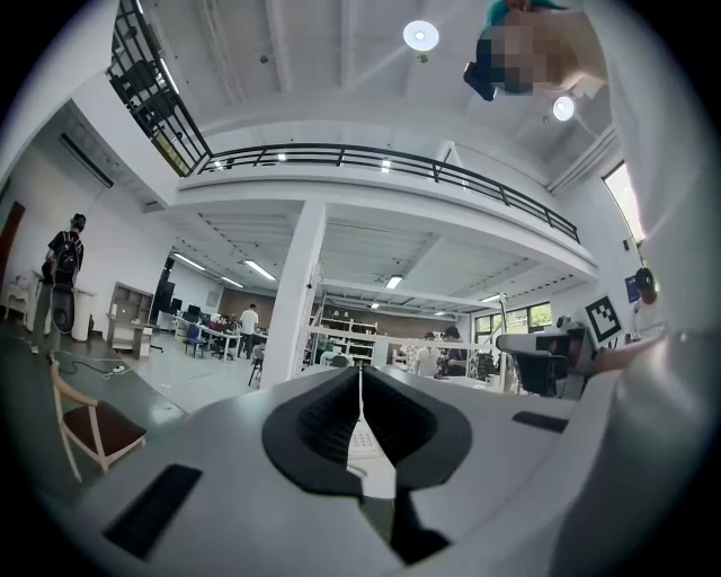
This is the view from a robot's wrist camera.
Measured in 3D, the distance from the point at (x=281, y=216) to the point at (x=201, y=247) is 3.21 m.
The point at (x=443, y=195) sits 1.57 m from the camera.
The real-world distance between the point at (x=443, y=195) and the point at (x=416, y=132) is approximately 2.49 m.
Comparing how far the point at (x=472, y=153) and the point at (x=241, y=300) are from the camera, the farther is the point at (x=241, y=300).
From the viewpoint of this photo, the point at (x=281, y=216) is 2.25 m away.
